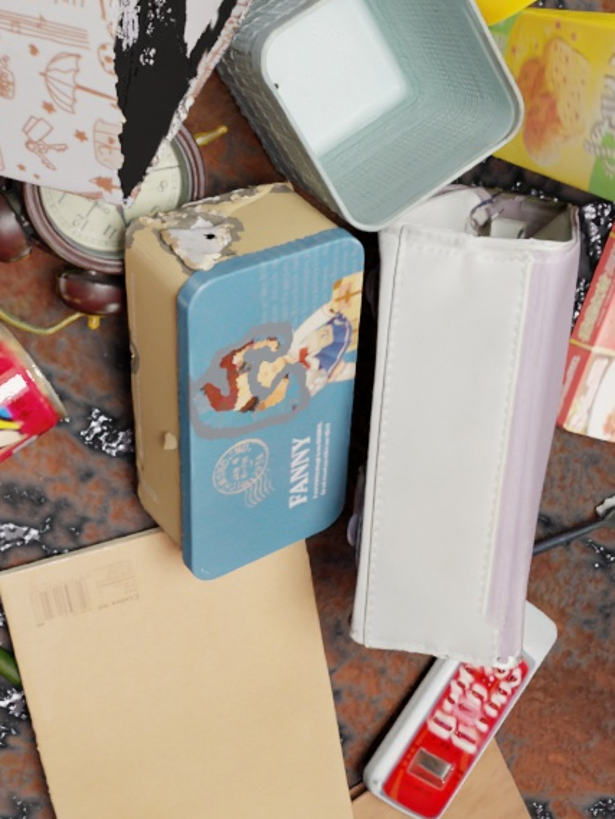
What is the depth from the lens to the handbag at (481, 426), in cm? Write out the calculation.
Opposite edges: (487, 189), (426, 655)
Real size across the line of sight: about 22.3 cm
Size in the image = sqrt((487 - 426)^2 + (655 - 189)^2) = 470 px
Focal length: about 1320 px
Distance from the camera = focal length * real size / size in the image = 1320 * 22.3 / 470 = 62.6 cm
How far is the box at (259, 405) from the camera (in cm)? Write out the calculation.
Opposite edges: (237, 189), (237, 569)
Real size across the line of sight: about 16.9 cm
Size in the image = 569 - 189 = 380 px
Distance from the camera = focal length * real size / size in the image = 1320 * 16.9 / 380 = 58.7 cm
